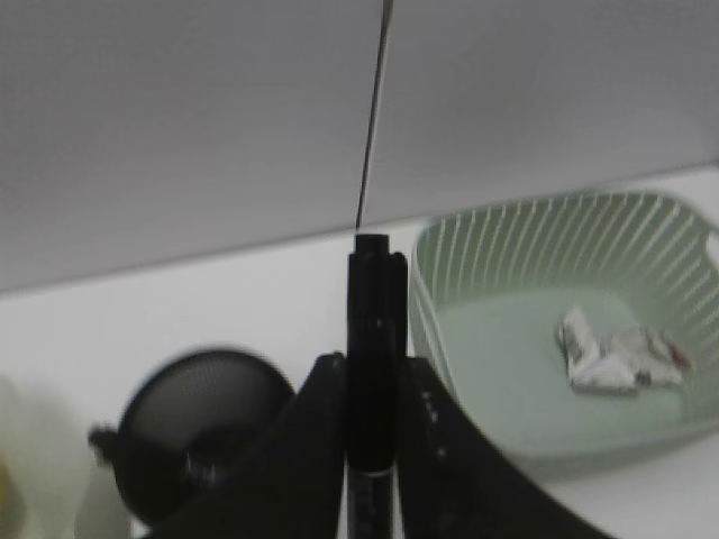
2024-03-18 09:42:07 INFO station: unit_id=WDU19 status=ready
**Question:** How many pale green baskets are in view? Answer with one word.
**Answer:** One

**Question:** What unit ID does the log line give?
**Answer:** The log line gives the unit ID WDU19.

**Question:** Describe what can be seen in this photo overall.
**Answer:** A dark gripper reaches in from the bottom, over a white surface with a grey backdrop behind it. On the right is a pale green basket with slotted sides, and on the left is a round black container. The picture is rather blurry.

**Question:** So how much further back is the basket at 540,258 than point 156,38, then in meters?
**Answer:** about 0.130 meters

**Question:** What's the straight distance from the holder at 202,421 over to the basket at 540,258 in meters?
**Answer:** about 0.270 meters

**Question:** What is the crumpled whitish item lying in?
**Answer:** It is lying in the pale green basket.

